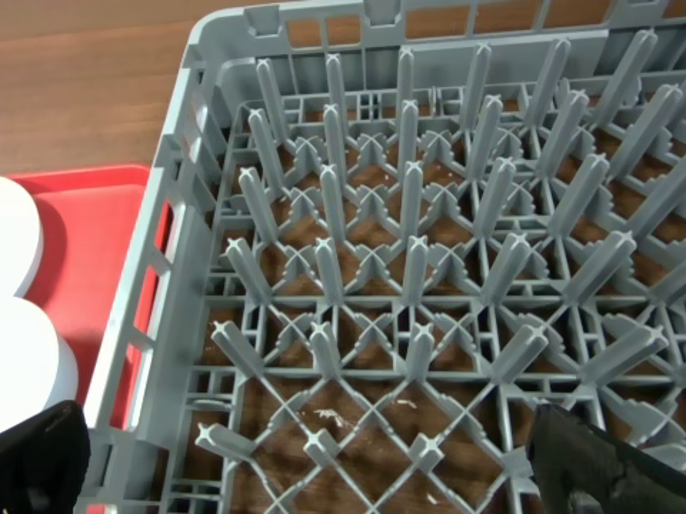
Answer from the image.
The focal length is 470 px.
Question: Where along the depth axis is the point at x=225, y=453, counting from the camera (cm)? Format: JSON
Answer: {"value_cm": 25.0}

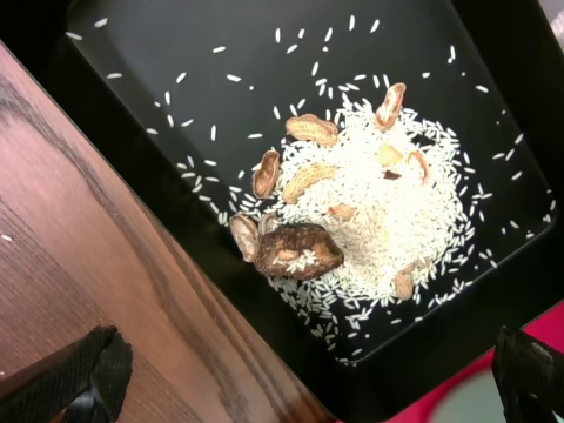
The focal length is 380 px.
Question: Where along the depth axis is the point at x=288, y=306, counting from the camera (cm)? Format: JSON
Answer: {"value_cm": 22.4}

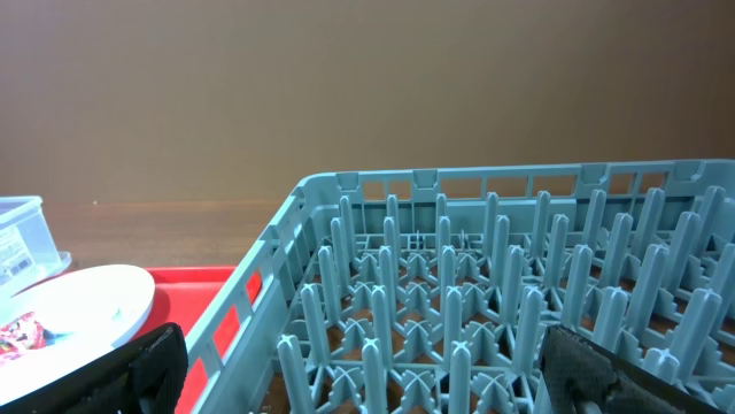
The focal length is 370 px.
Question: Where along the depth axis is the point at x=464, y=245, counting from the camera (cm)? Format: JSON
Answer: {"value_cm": 46.5}

